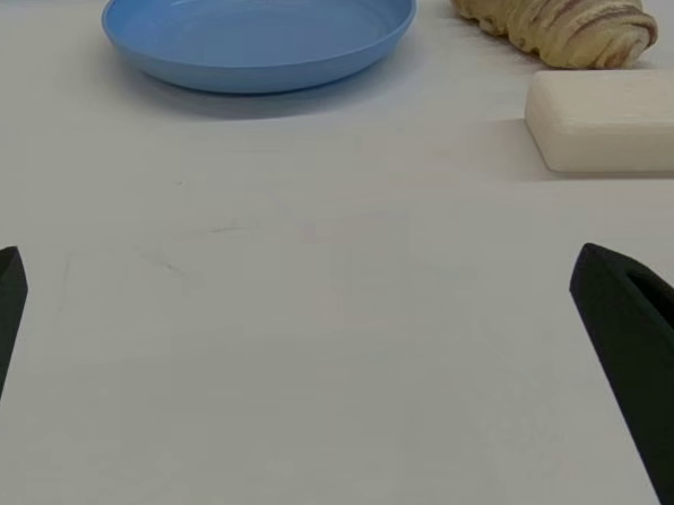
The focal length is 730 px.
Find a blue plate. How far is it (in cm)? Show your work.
Pixel: (245, 25)
Endpoints: (106, 31), (412, 17)
Apparent size = √((412 − 106)² + (31 − 17)²) = 306 px
Actual size ≈ 19.6 cm
Depth = focal length × actual size ÷ apparent size = 730 × 19.6 ÷ 306 = 46.8 cm
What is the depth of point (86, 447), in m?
0.24
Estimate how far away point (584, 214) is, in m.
0.33
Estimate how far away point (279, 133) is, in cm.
39.7
